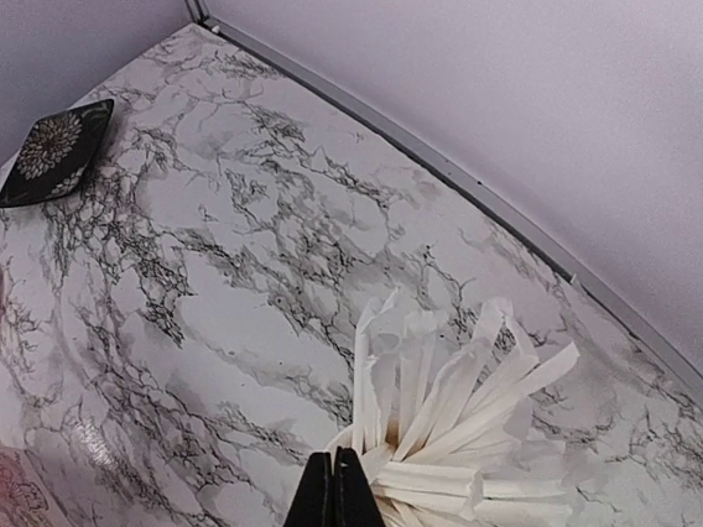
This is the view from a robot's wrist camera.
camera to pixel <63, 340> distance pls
Measured from the camera, pixel <63, 340> is 40.8cm away.

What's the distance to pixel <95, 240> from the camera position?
The camera sees pixel <95, 240> at a depth of 46.8cm.

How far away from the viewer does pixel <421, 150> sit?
The range from the camera to pixel <421, 150> is 47.8cm.

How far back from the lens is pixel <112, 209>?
Pixel <112, 209> sits 48.8cm from the camera.

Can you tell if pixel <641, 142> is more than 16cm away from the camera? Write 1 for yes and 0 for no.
1

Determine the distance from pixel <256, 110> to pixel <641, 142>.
Taking depth into account, pixel <256, 110> and pixel <641, 142> are 45.7cm apart.

